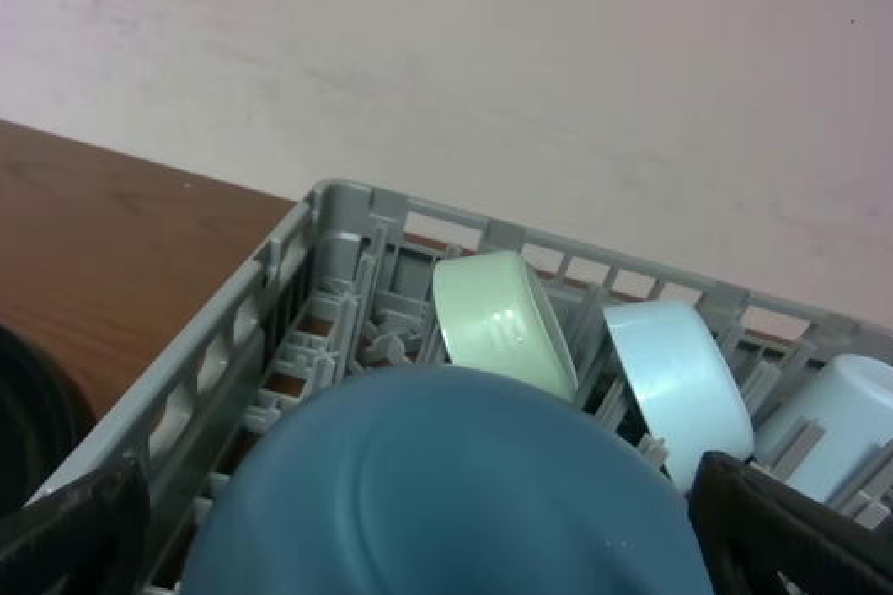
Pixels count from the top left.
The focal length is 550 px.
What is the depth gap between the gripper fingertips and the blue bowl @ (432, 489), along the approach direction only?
5.5 centimeters
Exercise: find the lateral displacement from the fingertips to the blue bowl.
Right 0.5 centimeters
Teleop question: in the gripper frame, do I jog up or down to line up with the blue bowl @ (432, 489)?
Down
